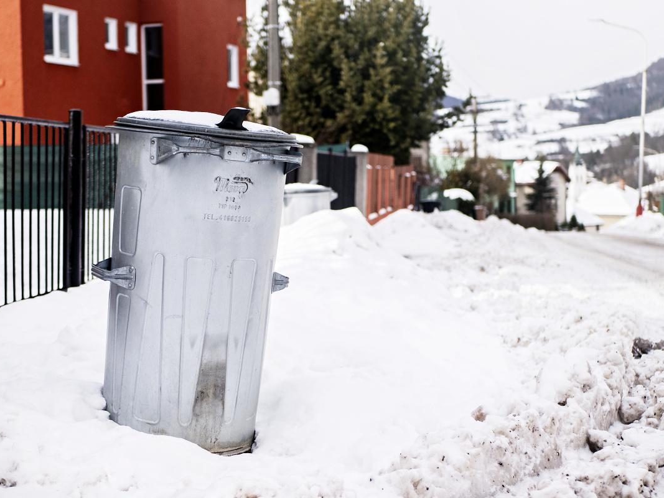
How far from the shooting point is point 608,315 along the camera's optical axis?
636 cm

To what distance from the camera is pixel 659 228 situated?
2740cm

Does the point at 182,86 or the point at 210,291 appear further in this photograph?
the point at 182,86

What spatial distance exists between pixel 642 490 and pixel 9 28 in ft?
52.5

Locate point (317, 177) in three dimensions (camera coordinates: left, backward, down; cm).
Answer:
(29, -1433, -138)

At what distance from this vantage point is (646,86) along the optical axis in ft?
110

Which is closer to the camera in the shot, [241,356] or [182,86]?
[241,356]

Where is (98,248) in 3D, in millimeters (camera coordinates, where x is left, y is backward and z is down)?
(2078, -6650, -9)

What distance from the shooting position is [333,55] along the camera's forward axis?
2214 cm

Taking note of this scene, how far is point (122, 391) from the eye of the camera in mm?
3712

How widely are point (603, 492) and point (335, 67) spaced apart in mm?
20793

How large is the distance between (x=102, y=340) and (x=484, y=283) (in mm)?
5197

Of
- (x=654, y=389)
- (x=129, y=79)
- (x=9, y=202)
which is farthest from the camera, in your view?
(x=129, y=79)

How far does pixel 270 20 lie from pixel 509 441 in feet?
36.6

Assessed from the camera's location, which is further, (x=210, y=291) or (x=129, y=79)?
(x=129, y=79)

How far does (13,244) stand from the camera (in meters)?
5.84

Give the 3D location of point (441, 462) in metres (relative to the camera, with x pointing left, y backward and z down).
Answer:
(-0.47, -3.18, 0.91)

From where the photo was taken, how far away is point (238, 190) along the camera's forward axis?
11.6ft

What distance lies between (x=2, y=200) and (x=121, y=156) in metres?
11.0

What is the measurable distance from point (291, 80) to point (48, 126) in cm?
1701

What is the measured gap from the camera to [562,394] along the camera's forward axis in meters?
4.04

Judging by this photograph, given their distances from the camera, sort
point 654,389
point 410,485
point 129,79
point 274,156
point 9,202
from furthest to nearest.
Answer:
point 129,79 > point 9,202 > point 654,389 > point 274,156 > point 410,485

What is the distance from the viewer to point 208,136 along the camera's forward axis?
3.46 metres
